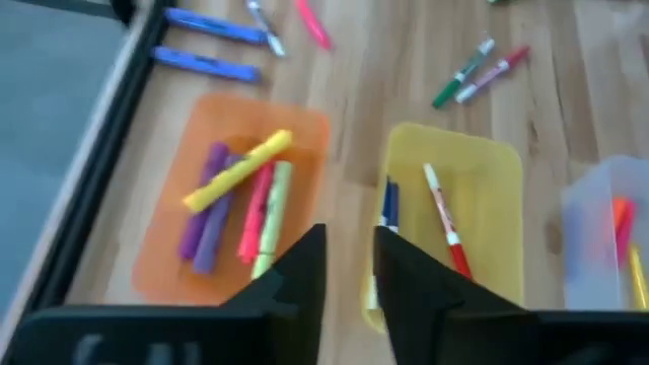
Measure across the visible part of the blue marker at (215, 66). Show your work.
True span ≈ 12.3 cm
Edge pixels: (153, 53), (260, 76)
Apparent span = √((260 - 153)² + (76 - 53)²) = 109 px
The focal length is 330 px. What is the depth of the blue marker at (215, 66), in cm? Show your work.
Depth = focal length × true span / apparent span = 330 × 12.3 / 109 = 37.2 cm
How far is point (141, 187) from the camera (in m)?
0.333
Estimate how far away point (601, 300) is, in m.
0.282
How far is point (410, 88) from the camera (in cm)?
40.3
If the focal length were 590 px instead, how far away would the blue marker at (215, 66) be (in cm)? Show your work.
Depth = focal length × true span / apparent span = 590 × 12.3 / 109 = 66.6 cm
